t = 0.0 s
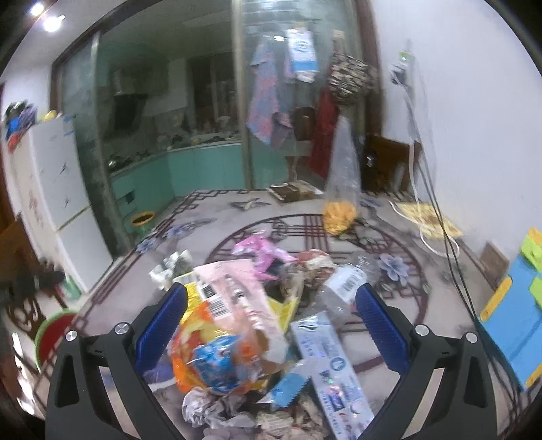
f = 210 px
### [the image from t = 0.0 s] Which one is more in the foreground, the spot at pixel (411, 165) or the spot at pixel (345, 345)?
spot at pixel (345, 345)

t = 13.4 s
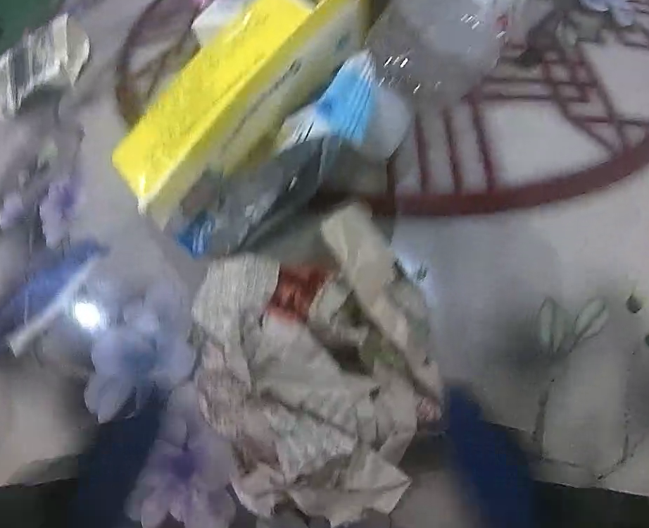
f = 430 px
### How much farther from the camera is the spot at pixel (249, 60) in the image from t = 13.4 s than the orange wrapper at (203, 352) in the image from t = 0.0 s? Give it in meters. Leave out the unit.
0.057

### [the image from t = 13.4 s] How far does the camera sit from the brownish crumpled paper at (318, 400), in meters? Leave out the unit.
0.097

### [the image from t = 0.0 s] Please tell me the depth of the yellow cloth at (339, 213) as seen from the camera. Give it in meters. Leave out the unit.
0.484

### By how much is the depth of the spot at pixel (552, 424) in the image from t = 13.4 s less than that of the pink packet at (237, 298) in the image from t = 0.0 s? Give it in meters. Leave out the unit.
0.066

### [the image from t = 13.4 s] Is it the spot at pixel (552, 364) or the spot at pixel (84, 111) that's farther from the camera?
spot at pixel (84, 111)

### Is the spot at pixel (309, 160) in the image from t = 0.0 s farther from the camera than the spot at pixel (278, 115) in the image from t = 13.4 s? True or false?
true

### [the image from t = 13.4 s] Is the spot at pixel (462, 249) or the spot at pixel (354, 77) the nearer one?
spot at pixel (354, 77)

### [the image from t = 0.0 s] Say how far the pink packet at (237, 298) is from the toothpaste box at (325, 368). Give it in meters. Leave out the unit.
0.106

